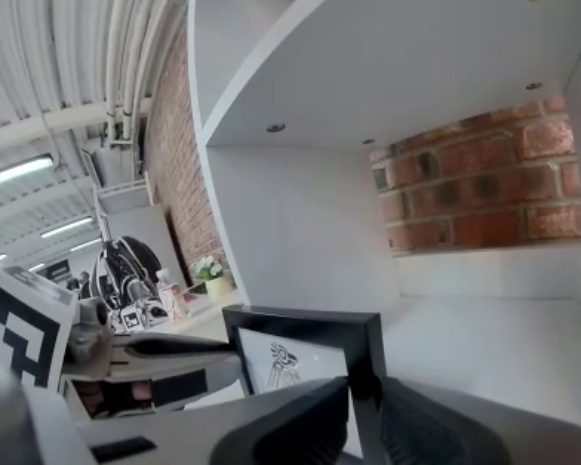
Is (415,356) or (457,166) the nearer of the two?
(415,356)

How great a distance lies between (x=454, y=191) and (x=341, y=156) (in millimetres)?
190

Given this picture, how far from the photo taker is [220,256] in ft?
4.067

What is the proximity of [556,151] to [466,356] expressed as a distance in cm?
29.9

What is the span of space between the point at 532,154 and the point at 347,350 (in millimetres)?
348

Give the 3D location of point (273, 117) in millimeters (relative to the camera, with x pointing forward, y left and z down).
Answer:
(166, 16, -85)

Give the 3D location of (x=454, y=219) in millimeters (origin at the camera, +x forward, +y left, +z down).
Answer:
(293, -256, -30)

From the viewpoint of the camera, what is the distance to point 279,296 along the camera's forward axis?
20.0 cm

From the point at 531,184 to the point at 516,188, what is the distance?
23 millimetres

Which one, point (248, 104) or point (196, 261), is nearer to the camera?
point (248, 104)

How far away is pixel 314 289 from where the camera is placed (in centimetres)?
22.2

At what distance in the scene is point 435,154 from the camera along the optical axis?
303 millimetres

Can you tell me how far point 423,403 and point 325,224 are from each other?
0.200m

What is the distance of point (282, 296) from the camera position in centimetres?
20.1

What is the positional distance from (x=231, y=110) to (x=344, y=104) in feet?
0.264

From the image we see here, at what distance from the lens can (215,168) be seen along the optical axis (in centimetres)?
18.7

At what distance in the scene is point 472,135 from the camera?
25.1 centimetres

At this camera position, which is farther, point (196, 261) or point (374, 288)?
point (196, 261)

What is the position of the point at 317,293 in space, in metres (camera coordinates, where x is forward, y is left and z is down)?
(0.223, -0.026, 0.063)

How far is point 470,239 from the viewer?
0.900 ft

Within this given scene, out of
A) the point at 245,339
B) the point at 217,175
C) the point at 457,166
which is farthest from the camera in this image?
the point at 457,166

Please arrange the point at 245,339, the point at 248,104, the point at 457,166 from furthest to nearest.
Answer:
the point at 457,166 > the point at 245,339 > the point at 248,104

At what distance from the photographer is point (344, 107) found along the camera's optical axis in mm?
165
